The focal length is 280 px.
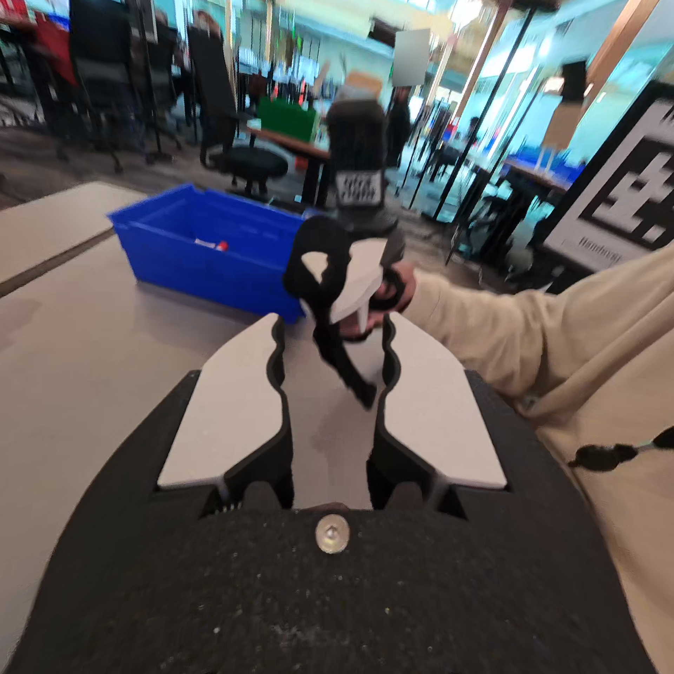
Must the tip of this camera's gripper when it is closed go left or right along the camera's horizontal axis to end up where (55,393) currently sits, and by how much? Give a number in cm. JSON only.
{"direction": "left", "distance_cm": 29.2}

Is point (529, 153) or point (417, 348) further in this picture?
point (529, 153)

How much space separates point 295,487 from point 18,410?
0.916ft

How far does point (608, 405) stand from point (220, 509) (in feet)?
1.411

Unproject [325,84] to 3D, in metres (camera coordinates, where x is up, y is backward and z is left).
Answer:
(3.366, -3.774, 0.157)

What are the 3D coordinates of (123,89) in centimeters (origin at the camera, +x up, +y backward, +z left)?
(196.8, -224.7, 169.5)

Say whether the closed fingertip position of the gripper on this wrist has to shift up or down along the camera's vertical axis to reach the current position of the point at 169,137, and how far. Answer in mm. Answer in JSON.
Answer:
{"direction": "up", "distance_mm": 2302}

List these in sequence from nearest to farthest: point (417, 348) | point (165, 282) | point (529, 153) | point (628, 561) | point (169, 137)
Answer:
1. point (417, 348)
2. point (628, 561)
3. point (165, 282)
4. point (529, 153)
5. point (169, 137)

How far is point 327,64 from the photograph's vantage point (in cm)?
231.6

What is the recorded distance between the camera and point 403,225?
323.6 cm

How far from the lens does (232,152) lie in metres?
1.899

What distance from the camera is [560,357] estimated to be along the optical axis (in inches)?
15.40

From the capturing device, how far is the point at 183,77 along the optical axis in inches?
138.50

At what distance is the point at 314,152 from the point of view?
5.141ft

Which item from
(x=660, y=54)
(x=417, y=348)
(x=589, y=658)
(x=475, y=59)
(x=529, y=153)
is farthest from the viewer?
(x=475, y=59)

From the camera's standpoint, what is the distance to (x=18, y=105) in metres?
2.976

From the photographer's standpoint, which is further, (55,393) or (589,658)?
(55,393)

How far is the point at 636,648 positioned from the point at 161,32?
159.78 inches

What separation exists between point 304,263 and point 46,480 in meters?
0.286

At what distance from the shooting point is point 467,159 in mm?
3365

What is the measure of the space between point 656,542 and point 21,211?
99.0cm

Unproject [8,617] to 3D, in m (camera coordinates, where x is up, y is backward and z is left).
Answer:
(-0.182, -0.184, 0.213)

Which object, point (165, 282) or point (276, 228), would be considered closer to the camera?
point (165, 282)

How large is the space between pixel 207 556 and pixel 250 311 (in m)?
0.440

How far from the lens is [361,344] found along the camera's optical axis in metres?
0.478

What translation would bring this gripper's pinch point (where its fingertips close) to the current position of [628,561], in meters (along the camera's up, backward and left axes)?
(-0.224, -0.126, -0.279)

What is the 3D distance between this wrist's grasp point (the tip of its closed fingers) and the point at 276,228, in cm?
48.5
